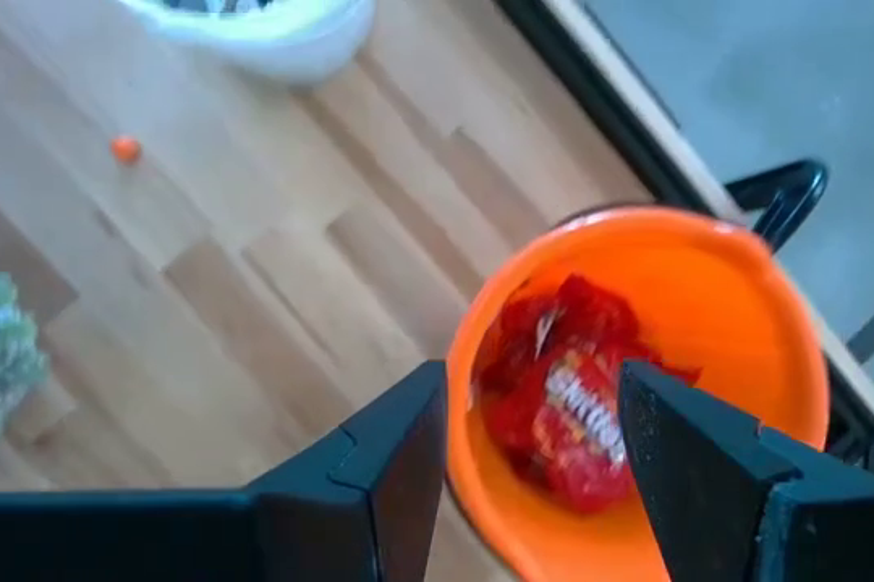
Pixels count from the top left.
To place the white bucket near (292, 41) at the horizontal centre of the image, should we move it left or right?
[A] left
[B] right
[B]
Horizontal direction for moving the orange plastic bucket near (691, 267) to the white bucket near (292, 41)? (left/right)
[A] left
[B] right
[A]
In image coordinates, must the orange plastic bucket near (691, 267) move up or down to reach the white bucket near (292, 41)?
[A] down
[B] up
[B]
